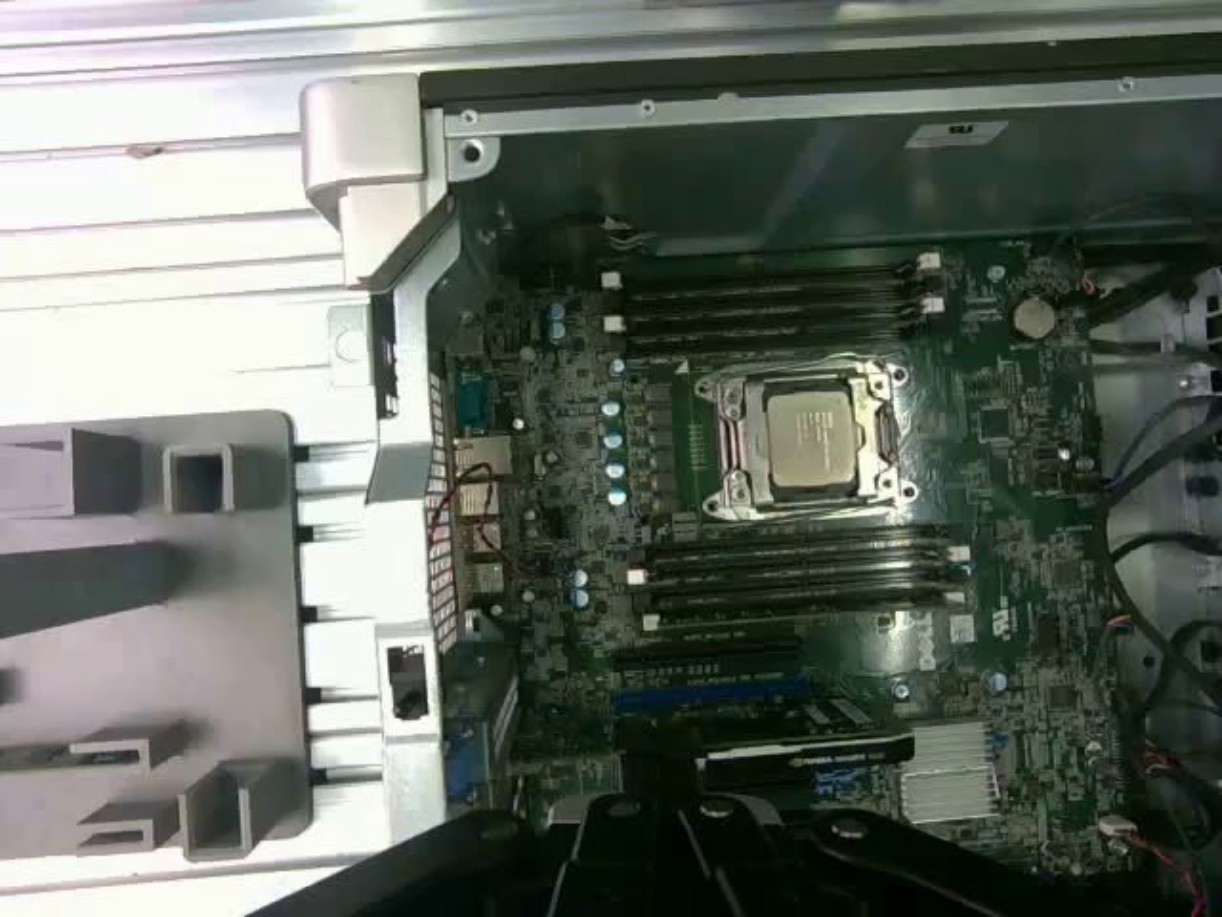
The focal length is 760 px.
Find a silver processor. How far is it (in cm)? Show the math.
Position in the image: (802, 436)
Edges: (812, 392), (812, 488)
Apparent size = 488 - 392 = 96 px
Actual size ~ 4.4 cm
Depth = focal length * actual size / apparent size = 760 * 4.4 / 96 = 34.8 cm
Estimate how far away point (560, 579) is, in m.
0.354
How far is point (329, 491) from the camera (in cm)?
37.5
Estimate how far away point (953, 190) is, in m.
0.300
